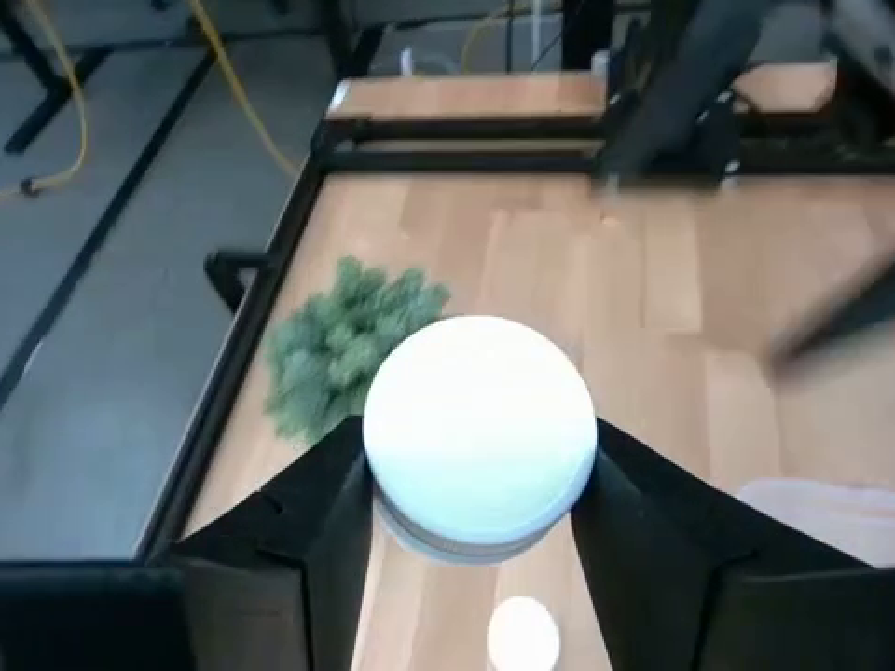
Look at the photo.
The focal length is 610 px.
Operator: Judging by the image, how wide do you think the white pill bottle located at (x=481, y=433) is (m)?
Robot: Approximately 0.035 metres.
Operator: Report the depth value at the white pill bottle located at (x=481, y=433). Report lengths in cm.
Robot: The depth is 9.0 centimetres.
